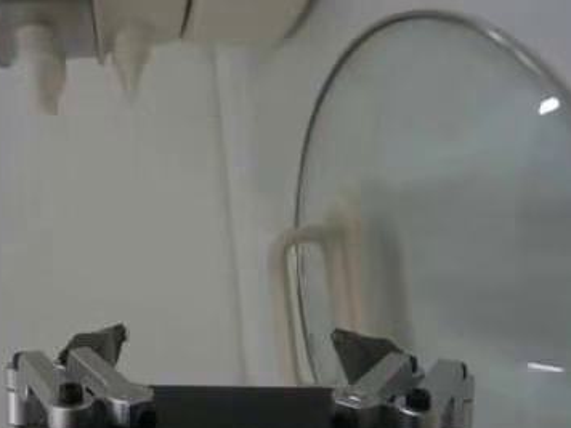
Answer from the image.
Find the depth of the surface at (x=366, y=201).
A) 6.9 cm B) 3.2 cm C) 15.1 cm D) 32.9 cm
D)
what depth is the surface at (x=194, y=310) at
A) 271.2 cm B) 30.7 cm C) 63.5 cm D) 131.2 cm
C)
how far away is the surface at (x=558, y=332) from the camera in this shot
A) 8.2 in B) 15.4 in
A)
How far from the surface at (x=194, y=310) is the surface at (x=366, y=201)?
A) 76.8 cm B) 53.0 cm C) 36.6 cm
C)
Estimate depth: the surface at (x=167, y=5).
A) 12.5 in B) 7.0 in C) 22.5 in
A)
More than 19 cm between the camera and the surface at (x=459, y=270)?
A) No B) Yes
B)
